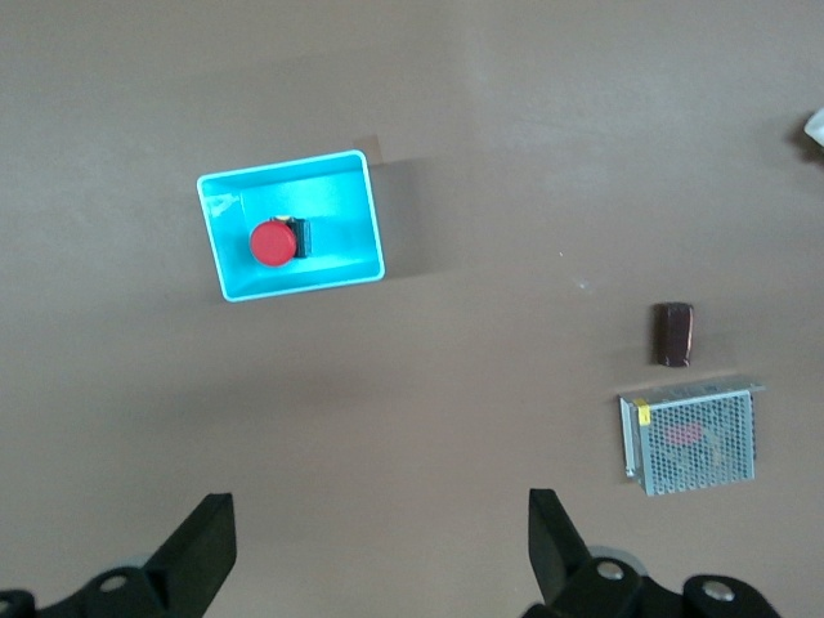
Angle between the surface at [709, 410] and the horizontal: 3°
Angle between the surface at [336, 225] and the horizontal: 2°
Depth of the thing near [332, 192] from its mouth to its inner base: 6.8 cm
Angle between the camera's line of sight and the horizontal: 78°
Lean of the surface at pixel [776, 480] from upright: 90°
